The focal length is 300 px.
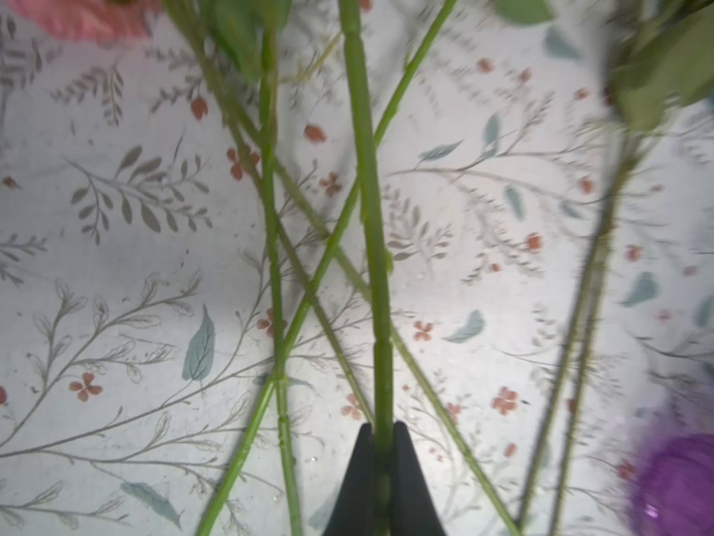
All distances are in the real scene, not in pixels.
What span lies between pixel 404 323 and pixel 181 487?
136mm

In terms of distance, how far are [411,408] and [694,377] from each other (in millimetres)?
213

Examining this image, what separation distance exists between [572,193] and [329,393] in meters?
0.19

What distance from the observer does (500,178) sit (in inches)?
6.98

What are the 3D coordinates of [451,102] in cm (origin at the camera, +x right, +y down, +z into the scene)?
(5.6, -9.2, 17.3)

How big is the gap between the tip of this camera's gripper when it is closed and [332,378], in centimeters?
7.5

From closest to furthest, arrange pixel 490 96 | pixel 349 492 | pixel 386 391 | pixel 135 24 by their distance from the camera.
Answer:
pixel 349 492
pixel 386 391
pixel 135 24
pixel 490 96

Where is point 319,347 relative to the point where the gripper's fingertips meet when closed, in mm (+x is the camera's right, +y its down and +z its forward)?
(-27, -11, 71)

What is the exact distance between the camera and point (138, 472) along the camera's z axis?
0.509 ft

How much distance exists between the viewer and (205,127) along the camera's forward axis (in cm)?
15.8

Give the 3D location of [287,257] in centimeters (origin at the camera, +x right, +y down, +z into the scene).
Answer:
(-3.6, -0.5, 16.2)

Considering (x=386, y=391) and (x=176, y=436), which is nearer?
(x=386, y=391)

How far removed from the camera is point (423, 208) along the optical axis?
6.75 inches

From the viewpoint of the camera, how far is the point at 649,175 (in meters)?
0.19

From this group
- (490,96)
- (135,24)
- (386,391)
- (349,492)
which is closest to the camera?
(349,492)

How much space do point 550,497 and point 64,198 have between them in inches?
12.20

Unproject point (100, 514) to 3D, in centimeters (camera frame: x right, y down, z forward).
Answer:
(-12.1, 11.0, 15.3)

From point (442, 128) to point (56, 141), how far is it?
0.627 ft

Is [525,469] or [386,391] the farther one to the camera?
[525,469]

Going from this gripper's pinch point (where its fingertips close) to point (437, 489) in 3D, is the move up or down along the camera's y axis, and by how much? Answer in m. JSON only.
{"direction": "down", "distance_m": 0.071}

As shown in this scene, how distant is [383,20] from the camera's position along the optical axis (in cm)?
16.8

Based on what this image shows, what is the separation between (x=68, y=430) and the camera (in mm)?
152

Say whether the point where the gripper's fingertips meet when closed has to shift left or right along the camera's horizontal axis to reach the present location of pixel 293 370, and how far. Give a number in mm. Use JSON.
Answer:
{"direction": "left", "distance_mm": 40}

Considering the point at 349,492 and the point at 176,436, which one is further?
the point at 176,436

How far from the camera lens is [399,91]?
0.17 m

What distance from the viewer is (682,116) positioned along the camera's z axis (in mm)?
194

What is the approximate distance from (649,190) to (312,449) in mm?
267
